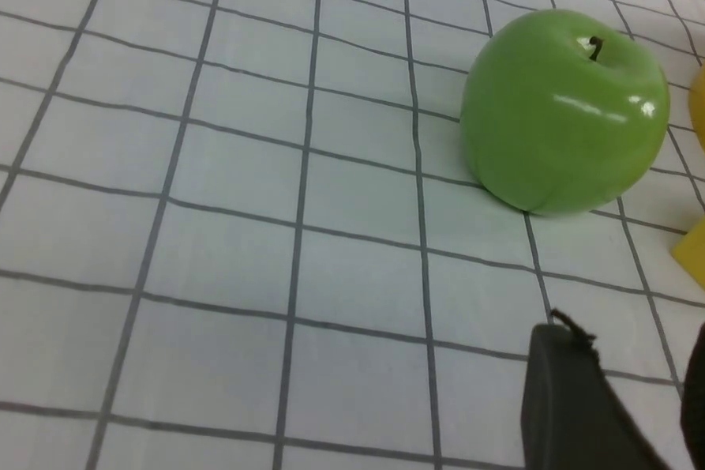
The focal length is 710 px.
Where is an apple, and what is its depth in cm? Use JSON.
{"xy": [567, 101], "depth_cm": 25.2}
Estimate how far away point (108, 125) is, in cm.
26.1
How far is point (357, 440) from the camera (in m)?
0.208
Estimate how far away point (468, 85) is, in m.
0.286
